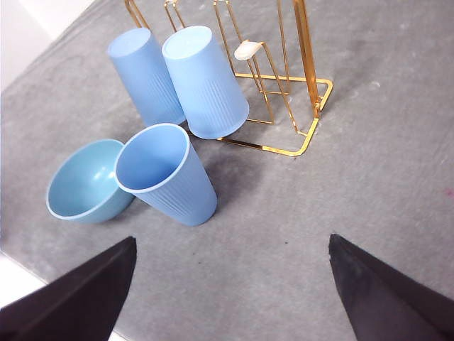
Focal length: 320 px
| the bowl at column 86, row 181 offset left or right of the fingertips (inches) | left: 7.9 |
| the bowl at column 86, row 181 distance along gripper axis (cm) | 30.1 |
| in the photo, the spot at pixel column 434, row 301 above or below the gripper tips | below |
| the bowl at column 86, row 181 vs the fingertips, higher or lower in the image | higher |
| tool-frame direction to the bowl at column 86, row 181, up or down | down |
